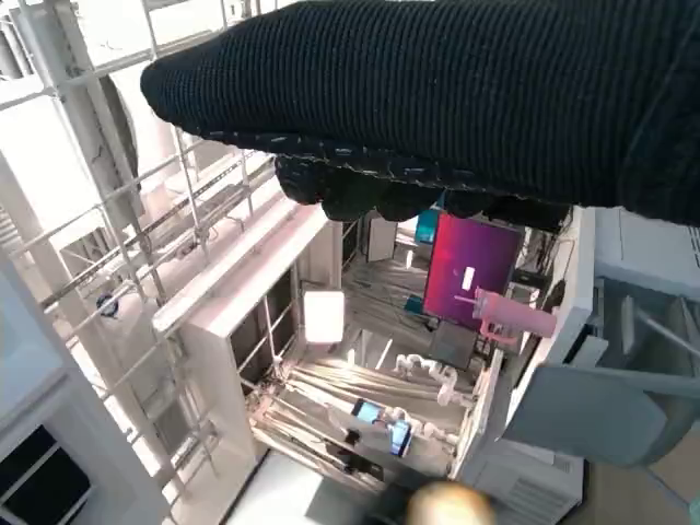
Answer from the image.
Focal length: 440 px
Query: What depth would a depth sensor at the camera report for the black glove @ (459, 98)? Use a full sentence.
Result: The camera depth at the black glove @ (459, 98) is 0.061 m.
Query: Camera-to-spot at (280, 51) range? Use a full sentence.
Result: From the lens, the spot at (280, 51) is about 0.070 m away.
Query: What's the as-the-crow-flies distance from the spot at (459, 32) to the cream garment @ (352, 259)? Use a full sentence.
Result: I'd need a view that shows the cream garment, and this one doesn't.
Query: Find the real distance, not the image one, between the spot at (446, 67) and the spot at (471, 25). Use a full sentence.
Result: distance from the spot at (446, 67) to the spot at (471, 25) is roughly 0.006 m
